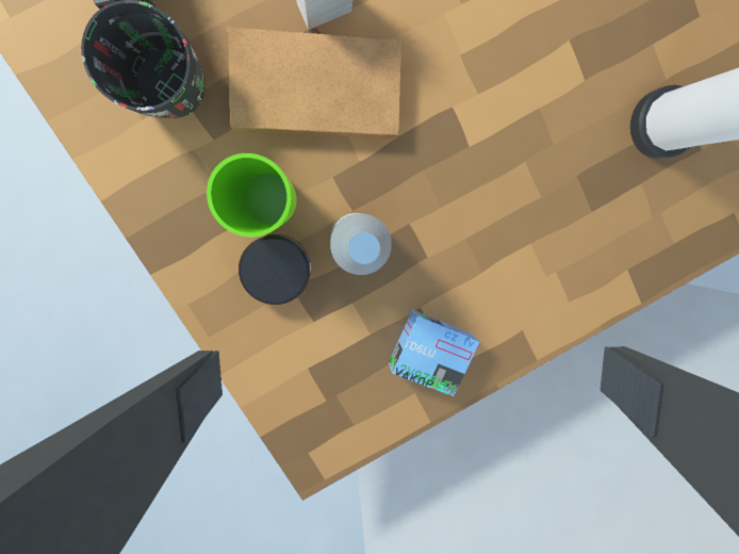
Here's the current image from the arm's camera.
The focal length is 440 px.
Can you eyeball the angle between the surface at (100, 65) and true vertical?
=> 3 deg.
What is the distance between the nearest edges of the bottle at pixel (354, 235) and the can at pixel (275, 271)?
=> 0.032 m.
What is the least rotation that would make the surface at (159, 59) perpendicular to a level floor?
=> 90 deg.
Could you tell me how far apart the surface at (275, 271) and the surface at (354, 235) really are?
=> 0.151 m.
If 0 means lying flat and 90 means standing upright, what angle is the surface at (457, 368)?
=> 0 deg.
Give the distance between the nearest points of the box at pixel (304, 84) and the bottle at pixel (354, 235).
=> 0.093 m.
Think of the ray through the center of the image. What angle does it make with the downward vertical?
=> 10 deg.
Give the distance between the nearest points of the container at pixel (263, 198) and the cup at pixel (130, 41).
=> 0.082 m.
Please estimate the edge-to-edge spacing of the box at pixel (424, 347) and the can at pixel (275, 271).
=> 0.142 m.
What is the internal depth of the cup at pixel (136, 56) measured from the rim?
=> 0.092 m.
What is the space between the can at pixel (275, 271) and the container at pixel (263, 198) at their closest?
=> 0.008 m.
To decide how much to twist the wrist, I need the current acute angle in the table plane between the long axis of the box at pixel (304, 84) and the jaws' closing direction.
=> 2 deg.
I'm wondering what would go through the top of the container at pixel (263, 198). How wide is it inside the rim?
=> 0.070 m.
